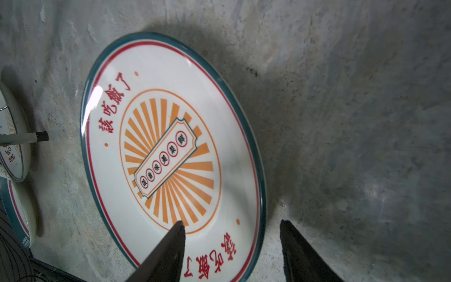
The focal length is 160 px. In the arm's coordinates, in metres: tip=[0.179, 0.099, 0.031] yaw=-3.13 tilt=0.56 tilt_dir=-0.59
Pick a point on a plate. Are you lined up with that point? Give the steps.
Plate: at (171, 155)
Where the gripper would land: (240, 214)
Error right in the image ≈ -0.068 m
Error up in the image ≈ 0.030 m
Image right, in the arm's axes = (cos(yaw), sin(yaw)) = (cos(-3.13), sin(-3.13)) = (-1.000, -0.012)
Image up, in the arm's axes = (-sin(yaw), cos(yaw)) = (0.012, -1.000)
Move = error right × image right + error up × image up = -0.068 × (-1.000, -0.012) + 0.030 × (0.012, -1.000) = (0.068, -0.029) m
New position = tip + move = (0.179, 0.099) + (0.068, -0.029) = (0.247, 0.070) m
Length of the move = √(0.068² + (-0.029)²) = 0.074 m
Lined up (within 0.02 m)? 0.074 ≥ 0.02, so no
